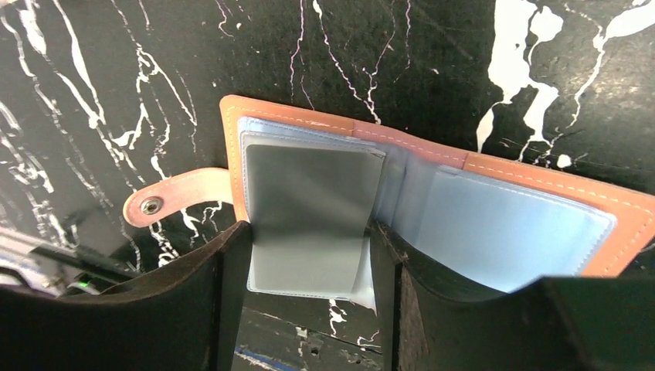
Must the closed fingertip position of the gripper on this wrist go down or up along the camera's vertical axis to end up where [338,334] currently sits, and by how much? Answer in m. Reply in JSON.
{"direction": "down", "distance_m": 0.077}

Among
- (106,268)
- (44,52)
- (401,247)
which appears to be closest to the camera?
(401,247)

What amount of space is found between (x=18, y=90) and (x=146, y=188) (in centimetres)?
12.8

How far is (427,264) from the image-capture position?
9.2 cm

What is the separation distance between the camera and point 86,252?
0.301 m

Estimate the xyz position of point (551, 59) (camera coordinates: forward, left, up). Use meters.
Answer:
(0.095, -0.064, 0.037)

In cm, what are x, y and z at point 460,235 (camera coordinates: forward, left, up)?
(12.9, -5.1, -1.8)

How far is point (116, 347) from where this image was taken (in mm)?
54

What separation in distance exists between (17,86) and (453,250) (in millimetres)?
261

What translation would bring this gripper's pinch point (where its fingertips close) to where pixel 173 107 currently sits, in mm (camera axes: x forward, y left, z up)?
(12, 67, 57)

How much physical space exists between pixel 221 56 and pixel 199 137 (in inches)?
1.81

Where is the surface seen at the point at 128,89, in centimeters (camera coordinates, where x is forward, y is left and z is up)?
(16.6, 10.0, 5.0)

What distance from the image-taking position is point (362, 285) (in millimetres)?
164

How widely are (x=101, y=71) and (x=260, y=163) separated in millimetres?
106

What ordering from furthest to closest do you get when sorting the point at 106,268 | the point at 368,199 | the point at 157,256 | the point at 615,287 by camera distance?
the point at 106,268 → the point at 157,256 → the point at 368,199 → the point at 615,287

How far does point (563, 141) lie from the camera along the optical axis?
0.105 meters

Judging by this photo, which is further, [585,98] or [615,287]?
[585,98]

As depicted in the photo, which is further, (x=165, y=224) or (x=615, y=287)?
(x=165, y=224)

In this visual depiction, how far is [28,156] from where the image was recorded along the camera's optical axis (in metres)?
0.242

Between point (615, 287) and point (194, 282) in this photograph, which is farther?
point (194, 282)

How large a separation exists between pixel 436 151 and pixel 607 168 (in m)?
0.052

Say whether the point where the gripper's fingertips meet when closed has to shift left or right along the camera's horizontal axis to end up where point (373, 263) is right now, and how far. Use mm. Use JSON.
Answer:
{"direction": "right", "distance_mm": 27}

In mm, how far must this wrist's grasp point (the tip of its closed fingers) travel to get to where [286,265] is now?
22

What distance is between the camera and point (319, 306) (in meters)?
0.207

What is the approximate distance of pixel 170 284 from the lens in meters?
0.077

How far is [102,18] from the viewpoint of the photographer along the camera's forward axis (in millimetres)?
148

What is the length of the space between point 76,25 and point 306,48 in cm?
11.8
